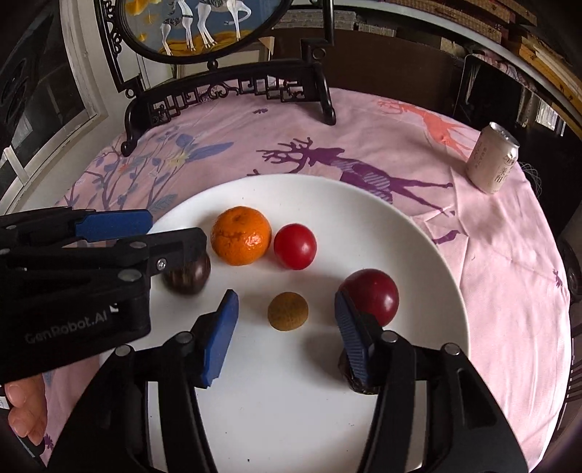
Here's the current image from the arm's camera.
I'd like the distance from the camera to pixel (x=270, y=233). Use centimetres. A rough figure will do. Just the number. 16
please estimate depth for pixel (x=176, y=385)
Use centimetres. A rough figure will do. Just the number. 5
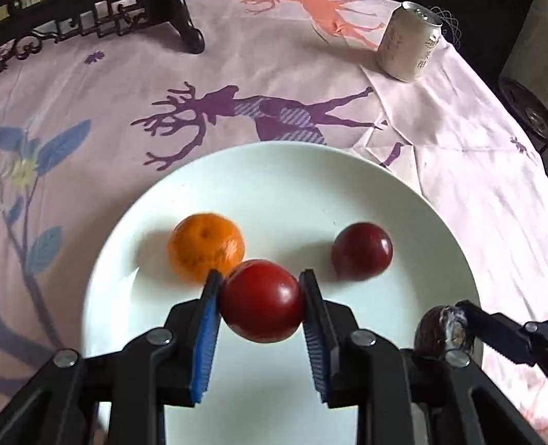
I'd like the distance from the camera to pixel (x=342, y=218). Use centimetres. A rough figure will do. Just the number. 23
please estimate depth for pixel (x=32, y=316)
Use centimetres. A rough figure will do. Just the number. 17
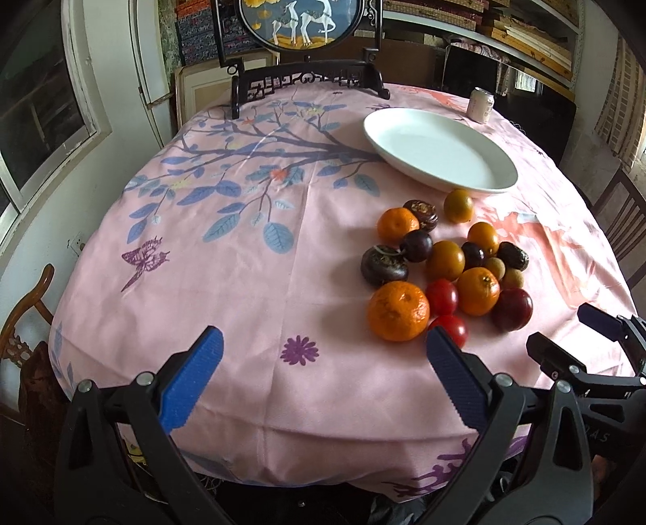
I'd like the distance from the camera to pixel (x=117, y=239). Use centimetres. A rough figure will do. Just the number. 24
please estimate depth for pixel (x=212, y=152)
Use centimetres. A rough figure will do. Just the number. 36
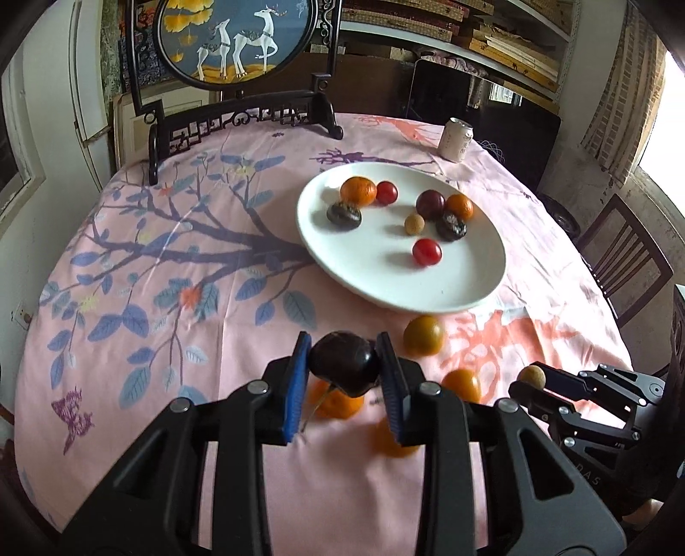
I'd like the distance from the camera to pixel (x=372, y=47). Use centimetres. A rough figure will do. Just the number. 91
please estimate depth for pixel (x=295, y=485)
Use centimetres. A rough figure will do. Just the number. 14
